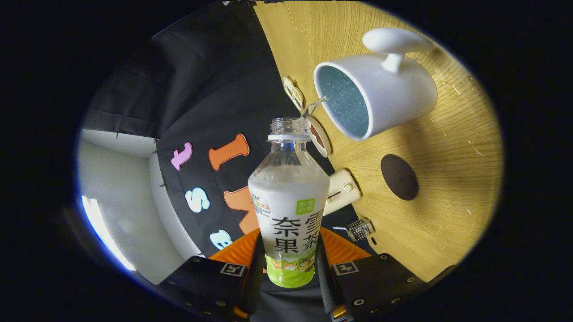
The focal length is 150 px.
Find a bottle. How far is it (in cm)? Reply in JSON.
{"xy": [289, 181], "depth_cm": 8.4}
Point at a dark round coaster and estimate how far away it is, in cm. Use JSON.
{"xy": [399, 173], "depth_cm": 19.2}
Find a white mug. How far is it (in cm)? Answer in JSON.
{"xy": [377, 86], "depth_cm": 6.4}
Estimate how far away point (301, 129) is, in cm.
9.5
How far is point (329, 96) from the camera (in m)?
0.12
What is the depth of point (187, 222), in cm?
91.7
